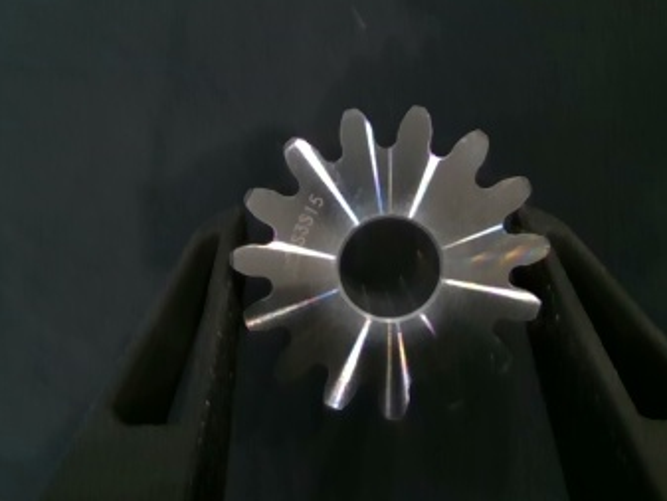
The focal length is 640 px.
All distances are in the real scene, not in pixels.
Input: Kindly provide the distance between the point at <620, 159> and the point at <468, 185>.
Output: Roughly 102 millimeters.
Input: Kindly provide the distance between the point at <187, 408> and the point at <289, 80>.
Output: Roughly 117 millimeters.
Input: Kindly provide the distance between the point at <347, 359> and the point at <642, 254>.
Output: Roughly 122 millimeters.
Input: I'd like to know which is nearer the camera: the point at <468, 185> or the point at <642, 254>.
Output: The point at <468, 185>.
